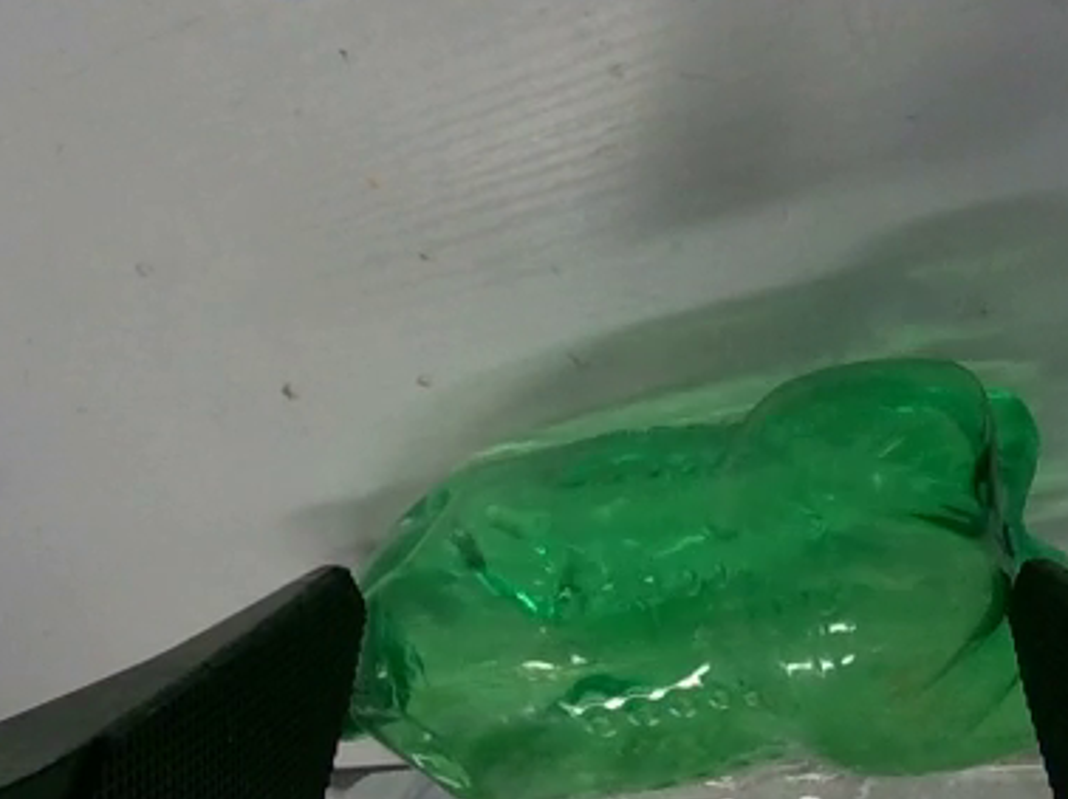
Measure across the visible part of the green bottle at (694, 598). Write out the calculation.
Actual size ≈ 5.2 cm
Edges: (680, 426), (709, 775)
Size in pixels = √((709 − 680)² + (775 − 426)²) = 350 px
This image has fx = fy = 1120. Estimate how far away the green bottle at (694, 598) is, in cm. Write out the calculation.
Distance = focal length × actual size ÷ size in pixels = 1120 × 5.2 ÷ 350 = 16.6 cm
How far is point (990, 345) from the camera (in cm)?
17.4
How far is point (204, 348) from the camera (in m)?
0.22
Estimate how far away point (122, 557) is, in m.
0.27
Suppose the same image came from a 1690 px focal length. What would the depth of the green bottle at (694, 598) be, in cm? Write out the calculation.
Distance = focal length × actual size ÷ size in pixels = 1690 × 5.2 ÷ 350 = 25.1 cm
